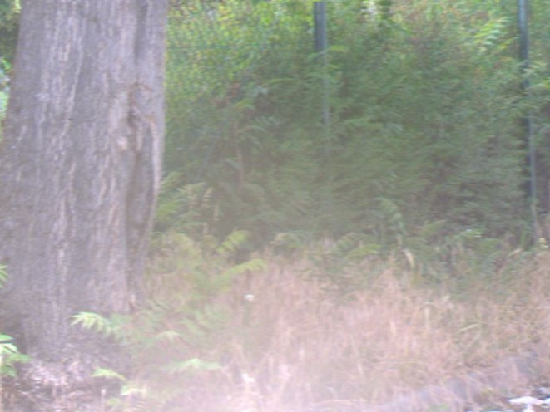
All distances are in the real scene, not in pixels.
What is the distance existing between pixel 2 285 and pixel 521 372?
2586 mm

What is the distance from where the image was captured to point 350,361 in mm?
10364

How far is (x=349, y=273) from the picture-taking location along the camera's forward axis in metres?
10.8

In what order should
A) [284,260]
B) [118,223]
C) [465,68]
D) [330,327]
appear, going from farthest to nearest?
[465,68]
[284,260]
[330,327]
[118,223]

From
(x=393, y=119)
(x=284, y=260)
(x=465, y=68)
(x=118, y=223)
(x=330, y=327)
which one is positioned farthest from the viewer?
(x=465, y=68)

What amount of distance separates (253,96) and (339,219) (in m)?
0.74

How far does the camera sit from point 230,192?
39.8 feet

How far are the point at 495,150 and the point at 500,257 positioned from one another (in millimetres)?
555

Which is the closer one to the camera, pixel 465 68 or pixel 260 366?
pixel 260 366

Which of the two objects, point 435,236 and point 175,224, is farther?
point 435,236

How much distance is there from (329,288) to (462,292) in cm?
166

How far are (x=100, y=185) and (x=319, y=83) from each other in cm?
314

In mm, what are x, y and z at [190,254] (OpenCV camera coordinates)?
(-325, 188, 11042)

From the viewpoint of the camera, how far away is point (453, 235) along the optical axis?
1351 cm

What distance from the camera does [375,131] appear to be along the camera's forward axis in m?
12.8

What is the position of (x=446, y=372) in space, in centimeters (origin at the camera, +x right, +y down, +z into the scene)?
(65, 63, 1088)

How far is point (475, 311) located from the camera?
11.4 m

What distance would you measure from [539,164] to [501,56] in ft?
1.95

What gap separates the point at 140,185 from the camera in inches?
380

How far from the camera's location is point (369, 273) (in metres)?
10.7

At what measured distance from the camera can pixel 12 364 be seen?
9137mm

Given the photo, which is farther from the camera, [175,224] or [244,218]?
[244,218]

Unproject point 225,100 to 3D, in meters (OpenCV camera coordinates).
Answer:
(-0.21, -0.44, 11.92)
